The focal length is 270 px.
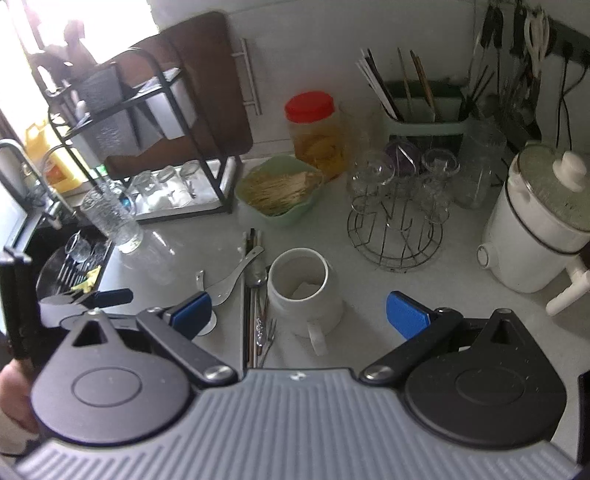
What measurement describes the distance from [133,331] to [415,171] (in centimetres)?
40.2

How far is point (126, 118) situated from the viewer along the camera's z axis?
380 mm

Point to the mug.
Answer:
(301,286)

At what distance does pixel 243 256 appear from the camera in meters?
0.48

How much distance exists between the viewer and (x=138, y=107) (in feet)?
1.25

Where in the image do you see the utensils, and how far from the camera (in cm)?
[254, 295], 43.3 cm

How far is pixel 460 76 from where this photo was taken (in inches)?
16.65

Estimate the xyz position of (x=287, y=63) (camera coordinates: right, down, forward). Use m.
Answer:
(-0.022, -0.314, 0.456)

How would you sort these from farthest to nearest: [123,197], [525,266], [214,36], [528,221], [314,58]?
1. [123,197]
2. [314,58]
3. [214,36]
4. [525,266]
5. [528,221]

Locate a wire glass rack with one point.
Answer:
(395, 225)

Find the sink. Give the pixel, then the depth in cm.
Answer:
(70, 255), 59.2 cm

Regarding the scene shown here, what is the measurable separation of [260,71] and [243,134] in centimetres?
13.3

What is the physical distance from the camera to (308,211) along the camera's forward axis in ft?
1.72

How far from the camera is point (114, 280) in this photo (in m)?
0.51

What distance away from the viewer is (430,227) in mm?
446

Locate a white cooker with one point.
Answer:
(538, 229)

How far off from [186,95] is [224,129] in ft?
0.39

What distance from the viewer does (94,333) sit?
6.6 centimetres

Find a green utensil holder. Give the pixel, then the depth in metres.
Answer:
(424, 115), 0.429 metres

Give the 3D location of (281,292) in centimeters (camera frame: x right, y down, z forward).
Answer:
(-2.3, 8.8, 36.1)

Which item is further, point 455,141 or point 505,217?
point 455,141

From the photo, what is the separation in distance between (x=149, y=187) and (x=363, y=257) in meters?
0.52
